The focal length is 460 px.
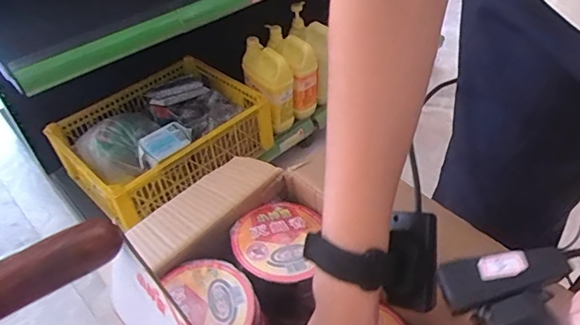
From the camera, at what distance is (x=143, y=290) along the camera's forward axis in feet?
1.043

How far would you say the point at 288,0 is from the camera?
1.158 meters

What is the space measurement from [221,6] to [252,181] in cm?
54.4

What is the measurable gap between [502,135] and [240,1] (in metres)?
0.631

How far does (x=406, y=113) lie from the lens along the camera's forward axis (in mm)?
288

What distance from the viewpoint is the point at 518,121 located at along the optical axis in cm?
44.1

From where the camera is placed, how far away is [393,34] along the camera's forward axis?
27.1 centimetres

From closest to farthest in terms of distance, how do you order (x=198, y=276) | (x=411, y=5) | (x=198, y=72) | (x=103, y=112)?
(x=411, y=5)
(x=198, y=276)
(x=103, y=112)
(x=198, y=72)

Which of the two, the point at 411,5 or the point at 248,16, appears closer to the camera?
the point at 411,5

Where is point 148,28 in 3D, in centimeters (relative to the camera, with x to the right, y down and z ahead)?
(-25.0, -23.6, 81.3)

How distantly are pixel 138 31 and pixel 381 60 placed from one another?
638mm

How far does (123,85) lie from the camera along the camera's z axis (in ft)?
3.611

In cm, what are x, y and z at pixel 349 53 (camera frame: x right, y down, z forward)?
(3.5, -6.5, 27.2)

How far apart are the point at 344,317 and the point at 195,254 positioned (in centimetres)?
17.6

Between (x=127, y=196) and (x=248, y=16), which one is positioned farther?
(x=248, y=16)

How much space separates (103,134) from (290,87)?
17.01 inches

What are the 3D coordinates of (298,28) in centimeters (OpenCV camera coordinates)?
(2.1, -35.1, 120.2)

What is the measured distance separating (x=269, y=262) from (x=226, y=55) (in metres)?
0.906

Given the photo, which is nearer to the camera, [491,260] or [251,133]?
[491,260]

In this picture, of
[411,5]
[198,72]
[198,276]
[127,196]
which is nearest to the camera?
[411,5]

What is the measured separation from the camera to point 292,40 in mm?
1112

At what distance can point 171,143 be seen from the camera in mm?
922

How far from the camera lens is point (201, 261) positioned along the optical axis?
16.58 inches
